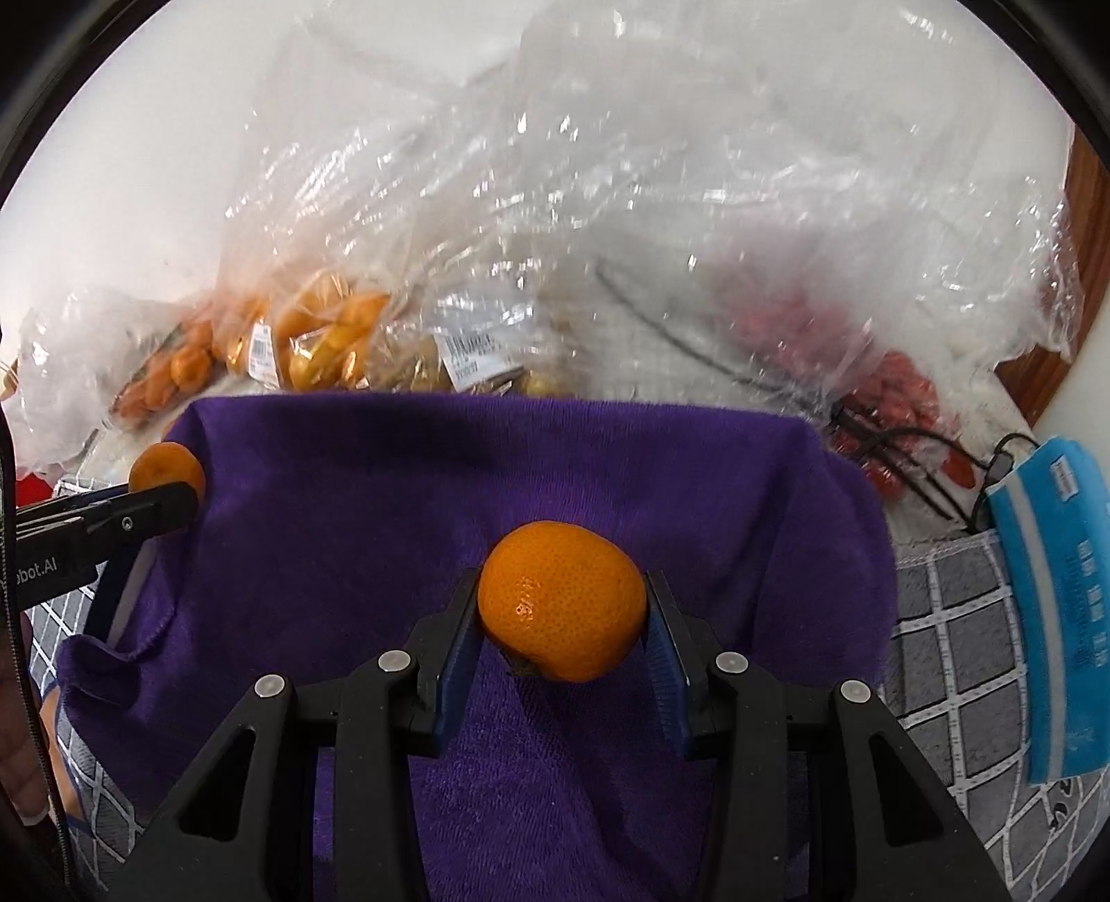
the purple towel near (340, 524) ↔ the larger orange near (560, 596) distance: 121 mm
